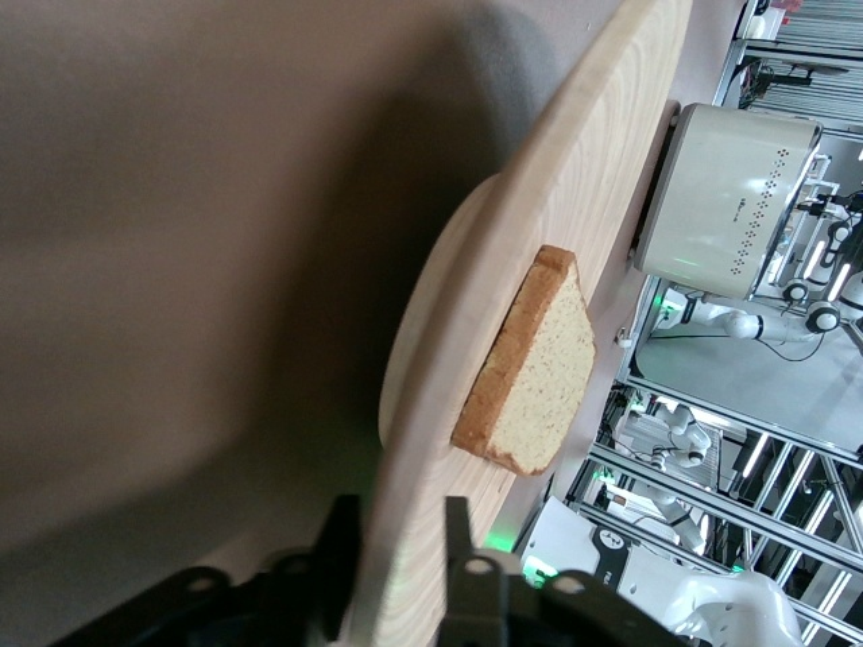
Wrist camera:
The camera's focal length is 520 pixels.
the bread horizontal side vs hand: Right
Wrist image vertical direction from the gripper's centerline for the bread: Up
